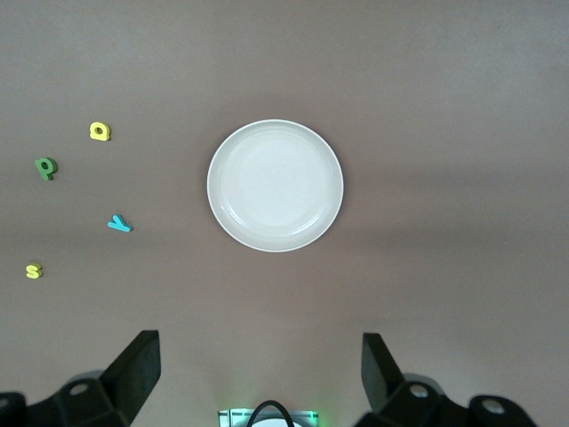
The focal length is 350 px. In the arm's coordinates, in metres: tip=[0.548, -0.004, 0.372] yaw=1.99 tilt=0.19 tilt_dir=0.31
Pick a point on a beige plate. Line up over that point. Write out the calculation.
Beige plate: at (275, 186)
Where the gripper would land: (281, 181)
Error right in the image ≈ -0.010 m
Error up in the image ≈ -0.008 m
Image right, in the arm's axes = (cos(yaw), sin(yaw)) = (cos(1.99), sin(1.99)) = (-0.407, 0.913)
Image up, in the arm's axes = (-sin(yaw), cos(yaw)) = (-0.913, -0.407)
Move = error right × image right + error up × image up = -0.010 × (-0.407, 0.913) + (-0.008) × (-0.913, -0.407) = (0.011, -0.006) m
Target = tip + move = (0.548, -0.004) + (0.011, -0.006) = (0.559, -0.010) m
Length of the move = √(0.011² + (-0.006)²) = 0.013 m
Lined up before the move (within 0.02 m)? 0.013 < 0.02, so yes
